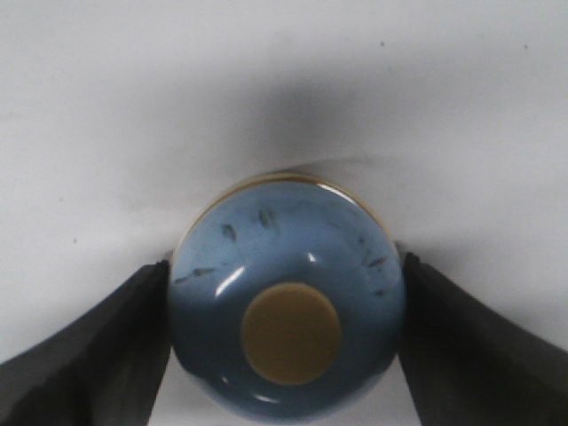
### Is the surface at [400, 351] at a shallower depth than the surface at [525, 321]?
yes

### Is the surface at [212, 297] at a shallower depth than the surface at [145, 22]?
yes

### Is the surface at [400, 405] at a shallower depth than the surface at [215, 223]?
no

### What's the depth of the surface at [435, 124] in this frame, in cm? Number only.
13.1

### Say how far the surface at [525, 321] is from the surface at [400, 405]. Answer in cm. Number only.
4.6

